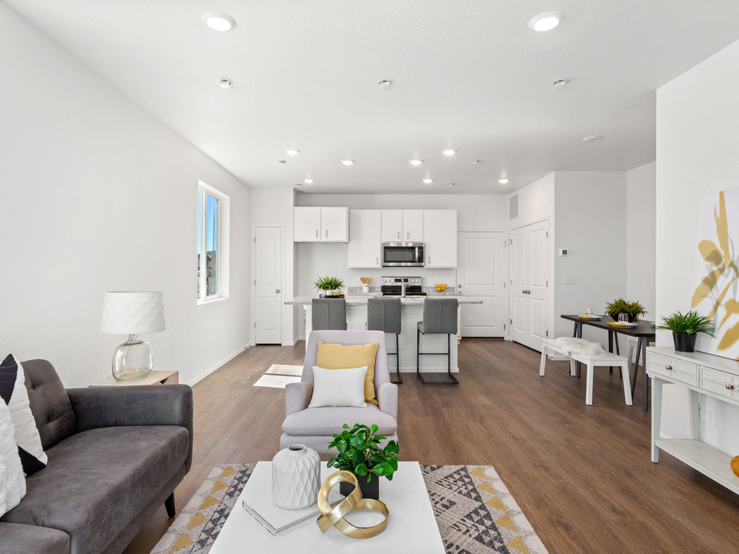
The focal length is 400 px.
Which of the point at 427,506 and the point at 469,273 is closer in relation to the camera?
the point at 427,506

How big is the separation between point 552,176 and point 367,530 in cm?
555

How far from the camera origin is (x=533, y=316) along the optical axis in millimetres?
6353

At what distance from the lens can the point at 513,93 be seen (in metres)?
3.18

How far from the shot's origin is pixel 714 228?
8.53ft

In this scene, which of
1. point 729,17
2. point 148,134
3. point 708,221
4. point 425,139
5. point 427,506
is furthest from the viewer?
point 425,139

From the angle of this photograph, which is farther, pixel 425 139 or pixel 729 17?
pixel 425 139

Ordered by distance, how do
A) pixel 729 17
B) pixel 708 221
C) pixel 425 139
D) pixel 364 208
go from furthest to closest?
pixel 364 208
pixel 425 139
pixel 708 221
pixel 729 17

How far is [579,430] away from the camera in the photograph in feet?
10.8

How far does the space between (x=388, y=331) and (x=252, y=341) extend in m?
3.02

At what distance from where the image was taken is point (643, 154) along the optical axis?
4.84 metres

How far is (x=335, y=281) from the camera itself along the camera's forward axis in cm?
557

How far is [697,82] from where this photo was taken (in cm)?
274

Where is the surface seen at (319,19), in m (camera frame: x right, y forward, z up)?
(-0.28, 2.21, 1.42)

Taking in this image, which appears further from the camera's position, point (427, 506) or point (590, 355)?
point (590, 355)

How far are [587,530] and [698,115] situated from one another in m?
2.69

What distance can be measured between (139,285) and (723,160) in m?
4.33

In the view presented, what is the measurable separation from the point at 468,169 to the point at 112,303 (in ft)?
15.3

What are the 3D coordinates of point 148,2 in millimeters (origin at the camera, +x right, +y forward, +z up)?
(-1131, 2032, 1408)

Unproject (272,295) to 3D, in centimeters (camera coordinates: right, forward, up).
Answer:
(-162, 669, -31)

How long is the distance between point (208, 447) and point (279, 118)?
111 inches

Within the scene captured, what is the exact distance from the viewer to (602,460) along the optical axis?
276 centimetres

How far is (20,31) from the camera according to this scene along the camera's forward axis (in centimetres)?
217
